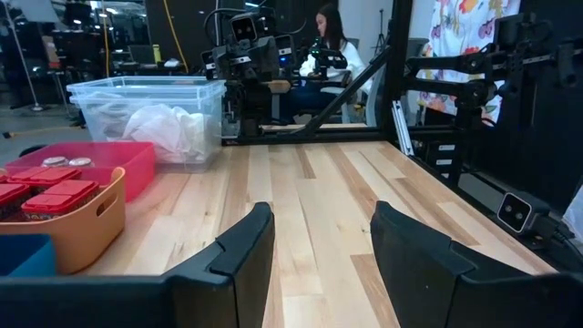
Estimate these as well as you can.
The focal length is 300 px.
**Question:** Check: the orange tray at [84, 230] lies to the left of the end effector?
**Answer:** Yes

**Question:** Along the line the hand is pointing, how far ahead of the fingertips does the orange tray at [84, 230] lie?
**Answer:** About 18.3 centimeters, forward only.

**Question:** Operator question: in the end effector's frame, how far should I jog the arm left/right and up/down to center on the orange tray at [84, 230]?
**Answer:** You'd move 24.3 centimeters to the left and 12.2 centimeters down.

